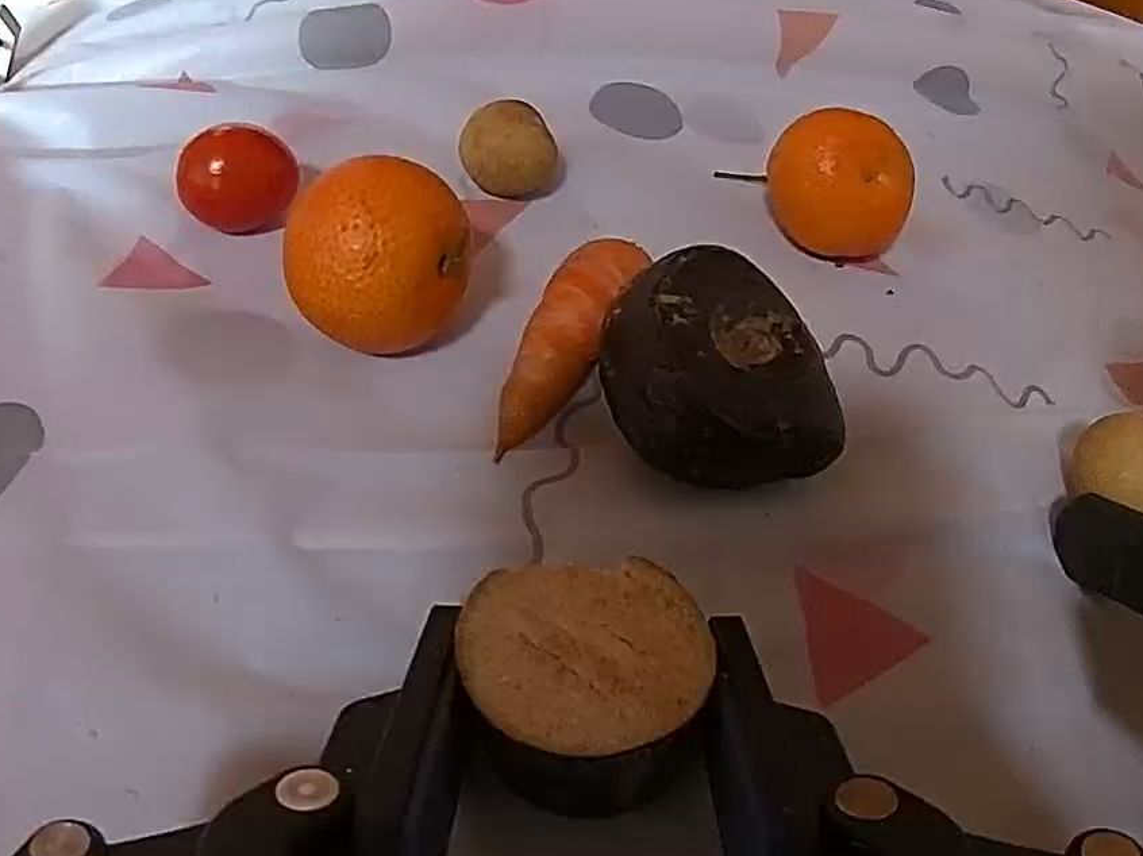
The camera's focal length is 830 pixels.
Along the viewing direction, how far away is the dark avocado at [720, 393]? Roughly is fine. Roughly 14 centimetres
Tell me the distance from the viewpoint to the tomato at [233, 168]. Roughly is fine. Roughly 18 centimetres
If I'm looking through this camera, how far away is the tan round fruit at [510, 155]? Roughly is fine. Roughly 20 centimetres
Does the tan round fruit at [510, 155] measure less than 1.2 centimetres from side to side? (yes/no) No
